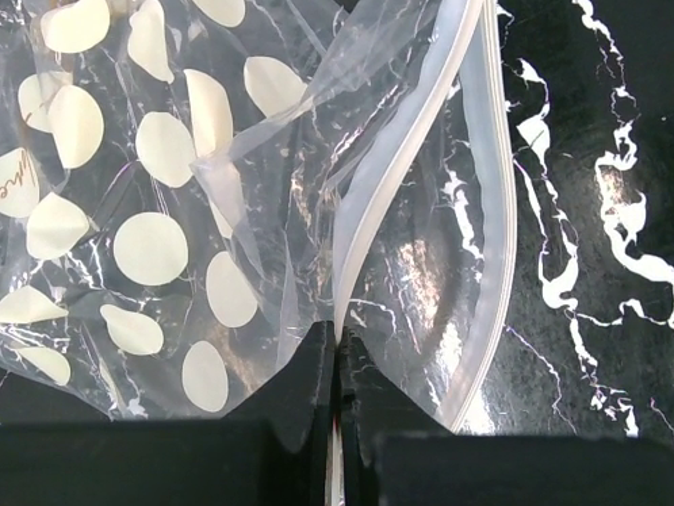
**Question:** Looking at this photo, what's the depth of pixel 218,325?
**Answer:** About 25.8cm from the camera.

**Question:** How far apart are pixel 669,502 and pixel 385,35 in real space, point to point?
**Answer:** My estimate is 25.1cm.

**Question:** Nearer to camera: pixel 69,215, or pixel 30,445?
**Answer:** The closer one is pixel 30,445.

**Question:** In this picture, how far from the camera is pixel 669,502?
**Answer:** Roughly 3.1cm.

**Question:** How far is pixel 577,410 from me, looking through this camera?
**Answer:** It's 25.5cm away.

